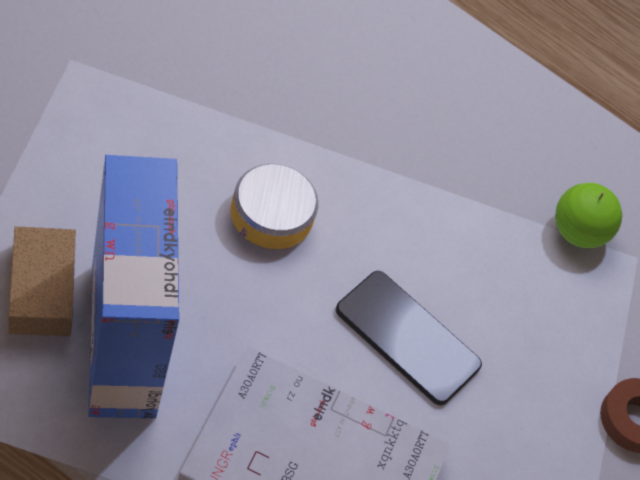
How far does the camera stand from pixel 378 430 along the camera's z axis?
4.241ft

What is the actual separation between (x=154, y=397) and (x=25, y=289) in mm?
160

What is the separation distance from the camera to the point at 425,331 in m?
1.373

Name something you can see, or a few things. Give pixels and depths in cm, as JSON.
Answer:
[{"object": "phone", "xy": [409, 337], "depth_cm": 136.5}, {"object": "box", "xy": [134, 286], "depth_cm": 112.8}]

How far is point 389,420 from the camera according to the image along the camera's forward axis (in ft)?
4.266

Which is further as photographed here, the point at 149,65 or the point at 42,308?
the point at 149,65

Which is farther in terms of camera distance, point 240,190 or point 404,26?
point 404,26

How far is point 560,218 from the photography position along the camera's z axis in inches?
56.87

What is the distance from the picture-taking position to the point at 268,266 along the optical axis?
1.386 metres

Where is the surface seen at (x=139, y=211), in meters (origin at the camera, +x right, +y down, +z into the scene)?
(-0.150, -0.024, 1.166)

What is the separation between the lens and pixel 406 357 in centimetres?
135.3

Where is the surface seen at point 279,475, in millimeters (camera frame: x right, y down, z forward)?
(-36, 210, 1250)

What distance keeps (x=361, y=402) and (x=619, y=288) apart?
327 mm

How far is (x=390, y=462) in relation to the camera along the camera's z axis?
1278 mm

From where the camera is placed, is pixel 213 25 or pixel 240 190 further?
pixel 213 25

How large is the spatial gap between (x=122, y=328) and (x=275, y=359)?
8.75 inches

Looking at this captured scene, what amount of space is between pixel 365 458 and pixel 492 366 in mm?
179

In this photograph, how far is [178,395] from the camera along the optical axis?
1.294m
